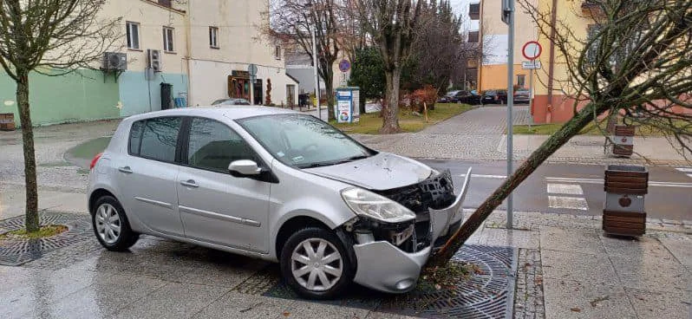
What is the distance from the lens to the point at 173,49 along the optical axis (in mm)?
35062

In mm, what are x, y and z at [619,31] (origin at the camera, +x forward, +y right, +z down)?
(3816, 1958, -915)

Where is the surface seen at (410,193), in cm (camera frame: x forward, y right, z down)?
(435, 53, 28)

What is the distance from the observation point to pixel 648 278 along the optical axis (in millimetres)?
4738

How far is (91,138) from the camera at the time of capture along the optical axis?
2061cm

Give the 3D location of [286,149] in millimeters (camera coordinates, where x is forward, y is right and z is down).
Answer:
(4887, -544, -91)

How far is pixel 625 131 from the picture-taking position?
1252 centimetres

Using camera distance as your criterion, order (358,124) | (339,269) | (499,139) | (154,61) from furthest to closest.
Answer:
(154,61) > (358,124) > (499,139) > (339,269)

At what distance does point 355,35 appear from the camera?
28000 mm

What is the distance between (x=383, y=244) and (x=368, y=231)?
0.16 metres

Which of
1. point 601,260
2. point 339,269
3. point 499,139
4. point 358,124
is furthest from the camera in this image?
point 358,124

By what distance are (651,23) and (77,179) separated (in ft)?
35.9

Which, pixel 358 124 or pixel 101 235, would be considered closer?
pixel 101 235

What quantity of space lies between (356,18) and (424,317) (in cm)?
1767

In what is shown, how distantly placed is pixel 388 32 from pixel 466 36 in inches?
1562

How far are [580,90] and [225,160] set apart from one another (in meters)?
3.04

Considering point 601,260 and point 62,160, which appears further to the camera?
point 62,160

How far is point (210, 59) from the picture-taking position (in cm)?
3809

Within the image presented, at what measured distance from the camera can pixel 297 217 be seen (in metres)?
4.38

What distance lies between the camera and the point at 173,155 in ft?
17.3

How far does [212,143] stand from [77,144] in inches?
618

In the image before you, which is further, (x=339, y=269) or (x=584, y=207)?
(x=584, y=207)

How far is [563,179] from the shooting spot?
10.4 metres
